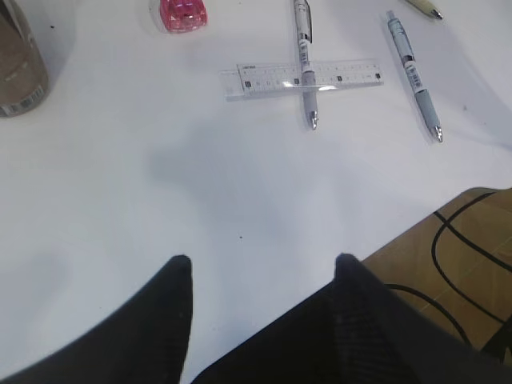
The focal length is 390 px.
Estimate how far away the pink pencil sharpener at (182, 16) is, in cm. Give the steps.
Physical size ≈ 4.0 cm
Edges: (160, 16), (206, 16)
Apparent size = 206 - 160 = 46 px
Distance = focal length * physical size / apparent size = 390 * 4.0 / 46 = 33.9 cm
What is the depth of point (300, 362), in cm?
31.6
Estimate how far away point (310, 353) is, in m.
0.32
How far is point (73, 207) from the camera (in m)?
0.29
